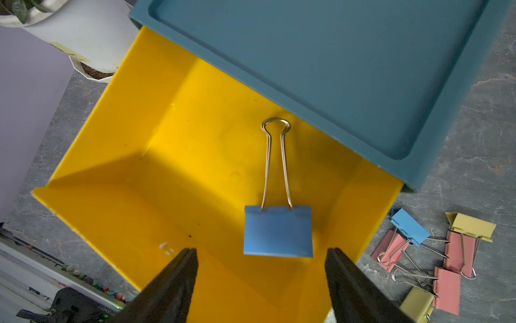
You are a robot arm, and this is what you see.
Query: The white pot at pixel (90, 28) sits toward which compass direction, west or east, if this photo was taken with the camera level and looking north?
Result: west
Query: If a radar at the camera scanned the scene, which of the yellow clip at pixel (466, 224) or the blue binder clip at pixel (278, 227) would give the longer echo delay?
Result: the yellow clip
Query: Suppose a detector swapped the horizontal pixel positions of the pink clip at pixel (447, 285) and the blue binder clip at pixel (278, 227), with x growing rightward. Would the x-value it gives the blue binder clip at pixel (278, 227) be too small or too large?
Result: too large
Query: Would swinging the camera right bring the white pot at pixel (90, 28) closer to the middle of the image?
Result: no
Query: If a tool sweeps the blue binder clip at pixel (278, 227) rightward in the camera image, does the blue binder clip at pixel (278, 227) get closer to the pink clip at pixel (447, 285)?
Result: yes
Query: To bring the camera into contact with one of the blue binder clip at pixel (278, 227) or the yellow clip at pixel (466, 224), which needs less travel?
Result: the blue binder clip
